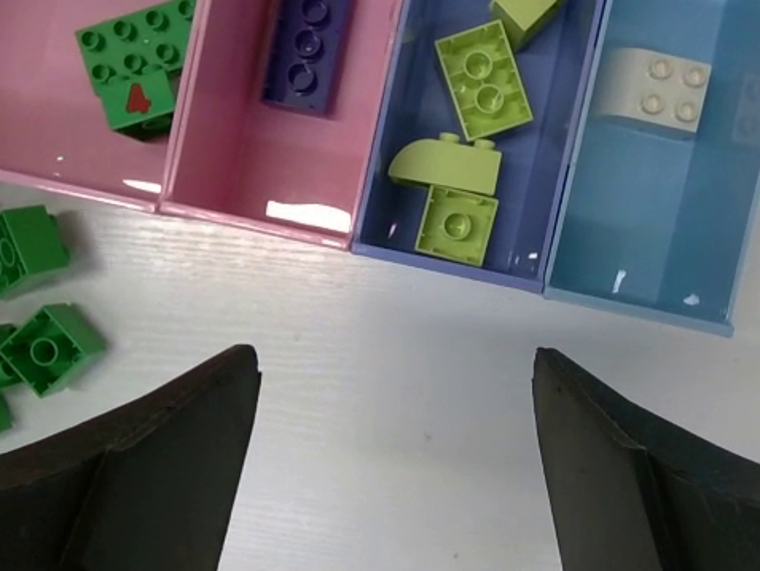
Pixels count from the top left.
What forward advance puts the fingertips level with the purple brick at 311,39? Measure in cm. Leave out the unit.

19.5

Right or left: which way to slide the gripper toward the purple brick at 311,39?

left

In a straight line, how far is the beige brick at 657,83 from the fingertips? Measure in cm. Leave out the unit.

20.7

